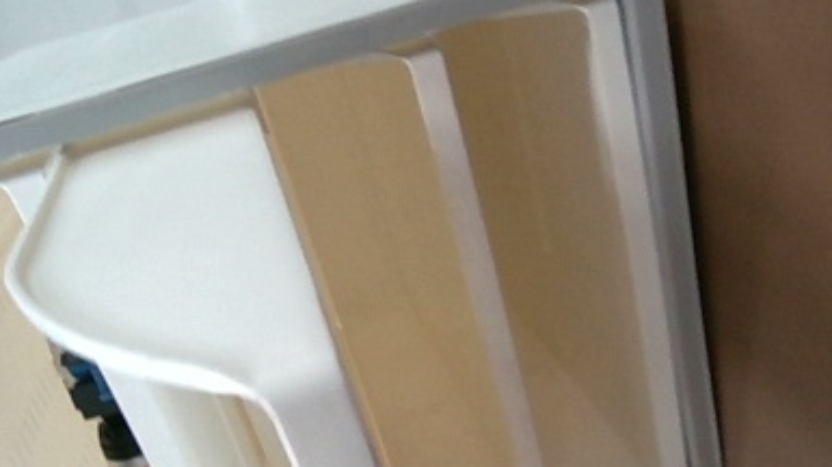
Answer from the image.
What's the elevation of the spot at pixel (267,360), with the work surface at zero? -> 0.166 metres.
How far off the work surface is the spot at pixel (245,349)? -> 0.169 metres.
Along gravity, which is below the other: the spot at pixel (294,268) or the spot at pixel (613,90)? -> The spot at pixel (613,90).
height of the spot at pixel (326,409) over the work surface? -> 0.158 metres.
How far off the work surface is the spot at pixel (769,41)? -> 0.000 metres.
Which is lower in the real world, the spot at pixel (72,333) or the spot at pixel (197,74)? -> The spot at pixel (197,74).
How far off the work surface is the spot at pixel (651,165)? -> 0.017 metres.
